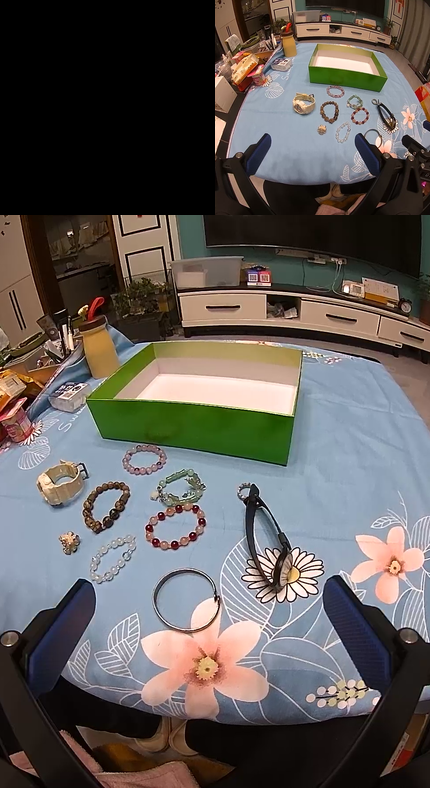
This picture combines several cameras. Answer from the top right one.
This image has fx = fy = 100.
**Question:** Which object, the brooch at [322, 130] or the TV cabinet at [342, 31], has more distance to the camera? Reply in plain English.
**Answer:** Of the two, the brooch at [322, 130] and the TV cabinet at [342, 31], the farther is the TV cabinet.

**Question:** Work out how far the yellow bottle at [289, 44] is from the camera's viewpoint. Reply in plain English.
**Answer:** Looking through the camera, the yellow bottle at [289, 44] is about 41.6 centimeters away.

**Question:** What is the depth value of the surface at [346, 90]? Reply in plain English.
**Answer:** Relative to the camera, the surface at [346, 90] sits at a depth of 34.5 centimeters.

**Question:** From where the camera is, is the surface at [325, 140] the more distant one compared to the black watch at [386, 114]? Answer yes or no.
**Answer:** no

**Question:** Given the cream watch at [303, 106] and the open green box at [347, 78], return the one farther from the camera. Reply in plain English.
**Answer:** Depth comparison of the cream watch at [303, 106] and the open green box at [347, 78]: the farther is the open green box.

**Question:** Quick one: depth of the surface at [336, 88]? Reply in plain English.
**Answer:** The picture puts the surface at [336, 88] at a depth of 34.8 centimeters.

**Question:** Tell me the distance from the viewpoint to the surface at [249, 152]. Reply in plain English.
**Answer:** Looking through the camera, the surface at [249, 152] is about 6.4 centimeters away.

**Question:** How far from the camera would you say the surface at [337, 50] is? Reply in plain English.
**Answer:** The distance between the lens and the surface at [337, 50] is 42.6 centimeters.

